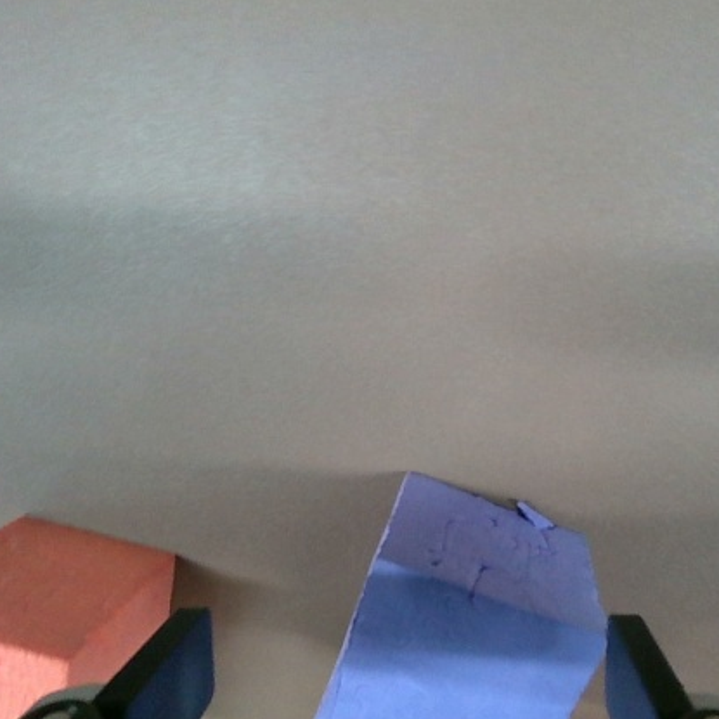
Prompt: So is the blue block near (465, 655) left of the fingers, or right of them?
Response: Right

